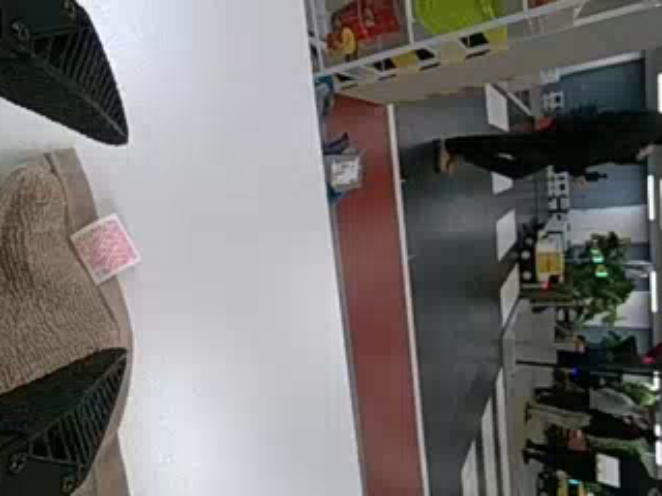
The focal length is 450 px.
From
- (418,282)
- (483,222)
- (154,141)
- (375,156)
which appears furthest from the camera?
(483,222)

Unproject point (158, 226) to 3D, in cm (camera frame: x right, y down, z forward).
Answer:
(-10.6, -1.3, 26.9)

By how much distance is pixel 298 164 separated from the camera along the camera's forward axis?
0.40m

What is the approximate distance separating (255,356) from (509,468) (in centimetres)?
687.7

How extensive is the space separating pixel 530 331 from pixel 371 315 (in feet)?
21.90

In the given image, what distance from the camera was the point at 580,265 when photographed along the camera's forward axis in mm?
8422

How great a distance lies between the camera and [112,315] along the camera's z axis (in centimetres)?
23.1

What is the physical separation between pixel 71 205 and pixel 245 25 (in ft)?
0.69

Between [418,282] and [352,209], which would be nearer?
[352,209]

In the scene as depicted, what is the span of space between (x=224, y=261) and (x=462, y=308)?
14.367 feet

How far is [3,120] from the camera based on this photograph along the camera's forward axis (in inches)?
7.68

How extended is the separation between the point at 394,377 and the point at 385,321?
365 millimetres

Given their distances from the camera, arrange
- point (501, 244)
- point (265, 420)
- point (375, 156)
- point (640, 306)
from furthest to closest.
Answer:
point (640, 306) > point (501, 244) > point (375, 156) > point (265, 420)

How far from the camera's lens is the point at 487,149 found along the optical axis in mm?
4281

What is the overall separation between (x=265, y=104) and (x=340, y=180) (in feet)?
5.40

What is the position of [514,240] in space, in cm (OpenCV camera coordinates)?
(311.9, -12.5, 789.2)

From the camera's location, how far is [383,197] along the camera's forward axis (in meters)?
2.72

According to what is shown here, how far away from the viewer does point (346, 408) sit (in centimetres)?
45.7

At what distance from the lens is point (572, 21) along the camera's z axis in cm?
123.7

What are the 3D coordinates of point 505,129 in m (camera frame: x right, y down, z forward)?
(2.863, -1.963, 7.558)

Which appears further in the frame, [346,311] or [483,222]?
[483,222]

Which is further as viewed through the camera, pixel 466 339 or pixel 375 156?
pixel 466 339

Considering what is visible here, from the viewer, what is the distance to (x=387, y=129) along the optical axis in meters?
2.84
